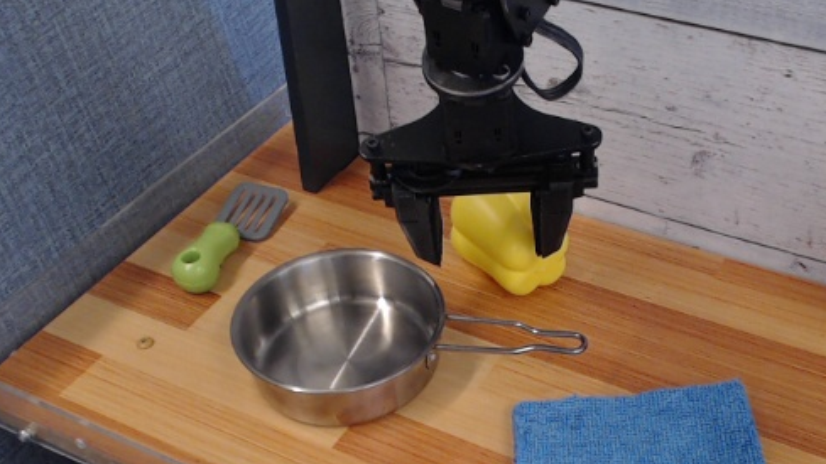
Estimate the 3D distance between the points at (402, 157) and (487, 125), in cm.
4.2
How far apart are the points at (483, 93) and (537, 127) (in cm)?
5.6
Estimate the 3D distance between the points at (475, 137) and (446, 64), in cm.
3.6
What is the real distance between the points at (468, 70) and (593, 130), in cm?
7.2
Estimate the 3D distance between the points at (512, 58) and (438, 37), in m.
0.032
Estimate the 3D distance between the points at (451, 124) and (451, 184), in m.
0.043
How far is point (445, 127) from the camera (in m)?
0.416
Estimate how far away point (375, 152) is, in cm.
43.7
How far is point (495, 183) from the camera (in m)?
0.453
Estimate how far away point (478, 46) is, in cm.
37.7
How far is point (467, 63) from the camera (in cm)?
38.7
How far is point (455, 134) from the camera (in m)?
0.418
